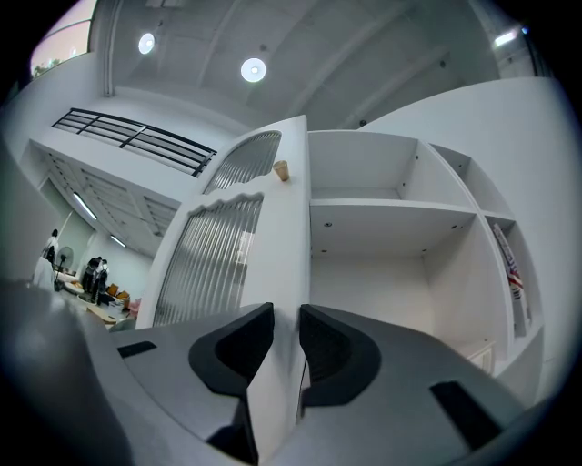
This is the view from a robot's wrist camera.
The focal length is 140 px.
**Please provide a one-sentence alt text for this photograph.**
A robotic gripper is positioned before a white cabinet with an open, empty compartment in a high-ceilinged room.

**Distance from point (x=336, y=266) to the small wooden knob seen at (x=283, y=170)? Give it in millimetres.**
Somewhere around 316mm.

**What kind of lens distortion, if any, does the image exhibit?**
Wide-angle fisheye distortion

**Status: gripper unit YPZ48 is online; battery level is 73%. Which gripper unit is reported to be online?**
YPZ48

**Is the cabinet door seen at (x=265, y=265) less than 340mm from the camera? Write 1 for yes and 0 for no.**
1

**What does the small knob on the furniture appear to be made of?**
Wood

**Compare the bare shelves seen at (x=391, y=205) with point (x=347, y=146): which one is closer to the camera?**
Closer: the bare shelves seen at (x=391, y=205)

**At what distance from the camera does point (x=185, y=151) appear? Give it in millimetres.**
I'd say 1787mm.

